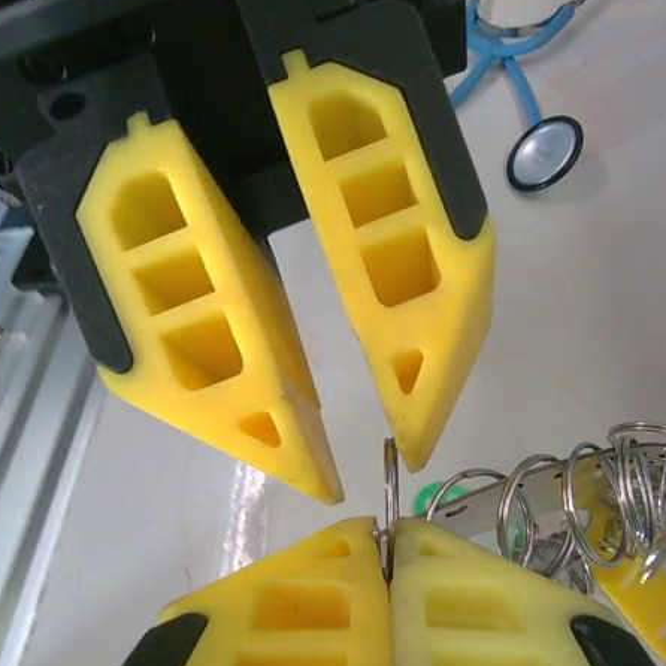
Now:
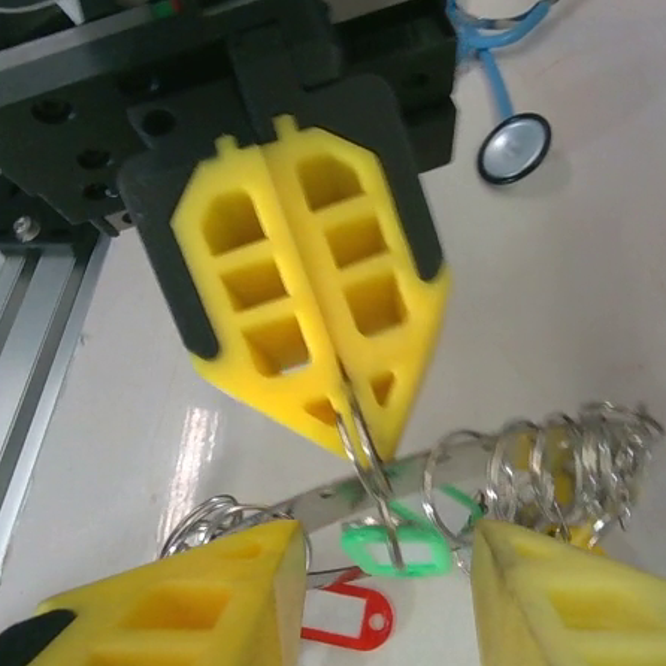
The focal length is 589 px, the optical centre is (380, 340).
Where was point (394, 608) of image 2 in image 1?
hidden
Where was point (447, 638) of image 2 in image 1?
out of view
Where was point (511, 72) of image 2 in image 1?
[538, 78]
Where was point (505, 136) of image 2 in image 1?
[534, 142]
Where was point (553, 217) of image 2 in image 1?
[590, 221]
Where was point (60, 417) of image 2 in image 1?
[94, 451]
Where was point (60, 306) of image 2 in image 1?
hidden
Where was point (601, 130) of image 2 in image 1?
[636, 128]
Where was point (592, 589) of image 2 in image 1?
on the gripper
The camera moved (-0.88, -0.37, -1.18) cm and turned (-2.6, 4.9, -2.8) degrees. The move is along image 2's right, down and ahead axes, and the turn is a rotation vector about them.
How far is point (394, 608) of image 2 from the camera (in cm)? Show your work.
Match in image 1: hidden, so can't triangulate
Depth by eye: about 22.9 cm
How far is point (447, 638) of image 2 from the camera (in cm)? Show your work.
Match in image 1: out of view, so can't triangulate
Depth by eye: about 22.3 cm
